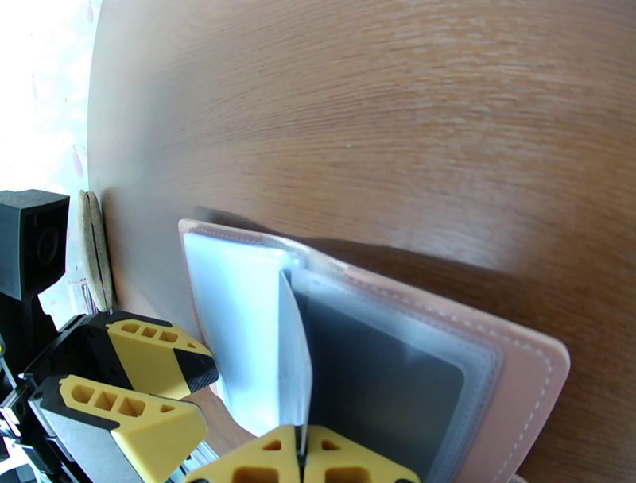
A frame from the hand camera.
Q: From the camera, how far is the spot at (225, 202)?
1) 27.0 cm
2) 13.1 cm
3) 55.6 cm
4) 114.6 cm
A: 2
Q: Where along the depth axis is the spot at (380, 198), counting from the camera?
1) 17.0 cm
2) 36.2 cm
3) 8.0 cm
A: 3
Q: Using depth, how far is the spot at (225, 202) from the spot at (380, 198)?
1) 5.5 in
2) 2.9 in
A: 2
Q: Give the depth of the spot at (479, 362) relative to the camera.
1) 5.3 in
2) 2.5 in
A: 2
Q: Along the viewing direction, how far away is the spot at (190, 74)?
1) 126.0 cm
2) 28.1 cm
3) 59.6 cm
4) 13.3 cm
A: 4
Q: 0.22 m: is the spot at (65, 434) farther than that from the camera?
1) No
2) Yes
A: 1
